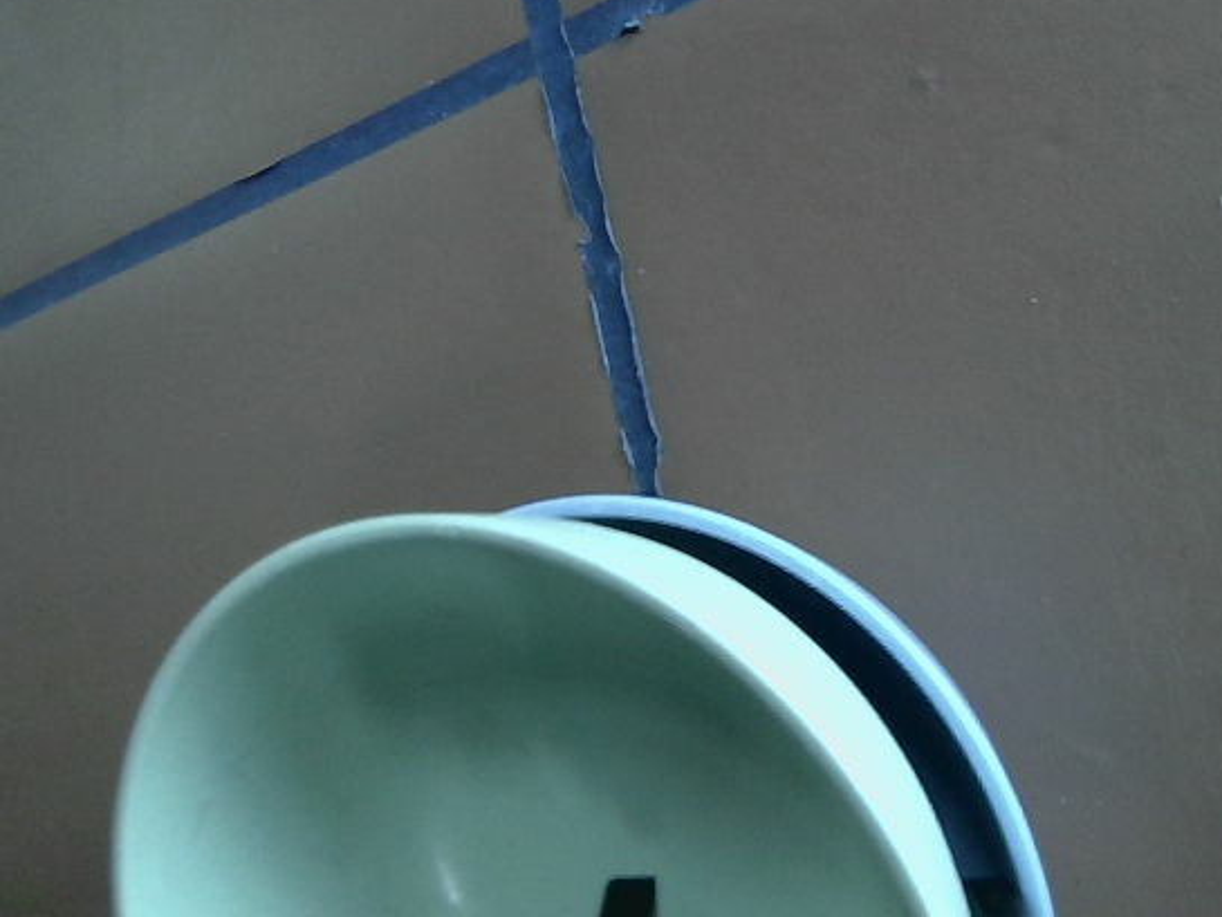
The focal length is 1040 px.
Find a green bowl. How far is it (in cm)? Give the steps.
Position in the image: (447, 738)
Edges: (140, 716), (875, 716)
Span in pixels = 875 - 140 = 735 px
Physical span: about 12.8 cm
Distance from the camera = focal length * physical span / span in pixels = 1040 * 12.8 / 735 = 18.1 cm
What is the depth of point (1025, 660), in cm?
19.9
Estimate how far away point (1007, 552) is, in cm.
20.1
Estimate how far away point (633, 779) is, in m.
0.19
